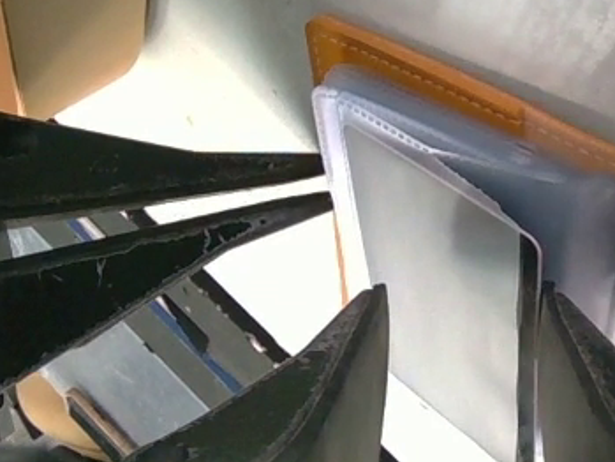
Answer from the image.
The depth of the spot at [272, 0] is 18.0 cm.
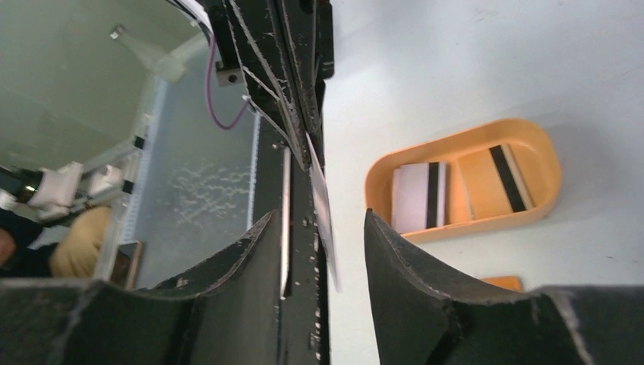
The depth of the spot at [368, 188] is 39.0 cm.
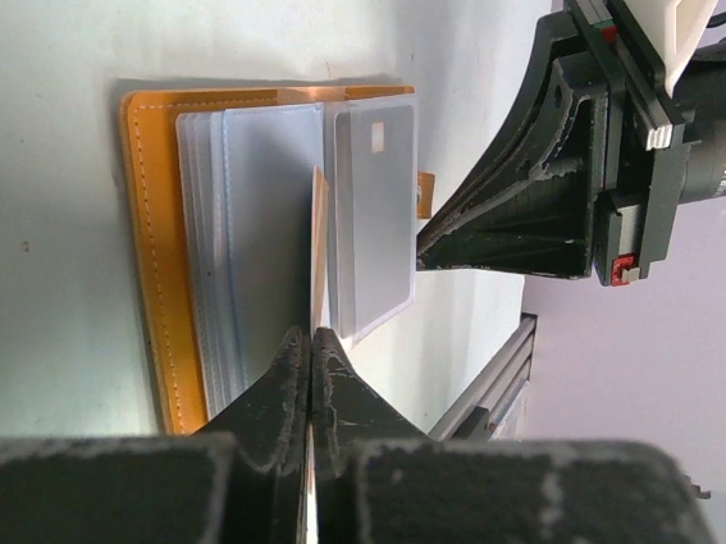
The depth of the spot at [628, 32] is 19.3 cm.
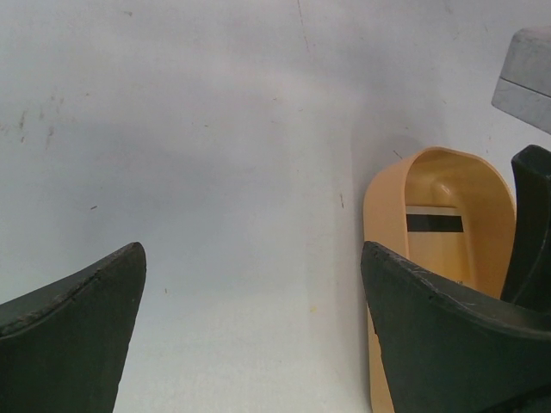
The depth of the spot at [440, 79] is 32.4 cm.
